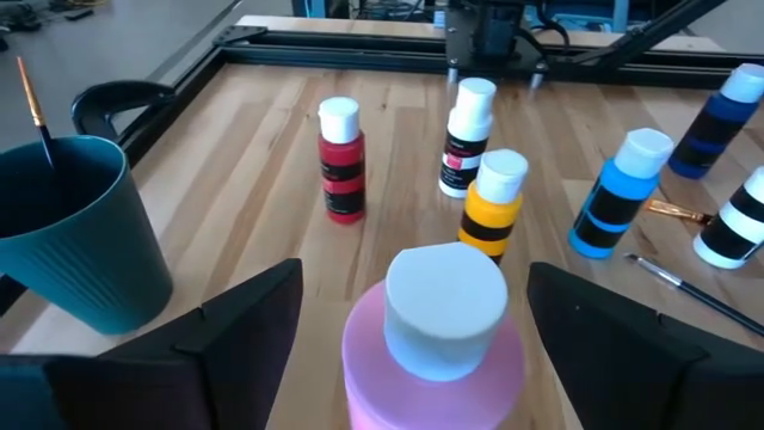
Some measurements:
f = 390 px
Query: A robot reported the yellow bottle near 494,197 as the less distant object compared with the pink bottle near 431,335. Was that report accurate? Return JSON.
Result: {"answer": "no"}
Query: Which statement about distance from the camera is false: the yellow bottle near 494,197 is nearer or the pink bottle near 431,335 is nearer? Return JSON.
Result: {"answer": "the yellow bottle is nearer"}
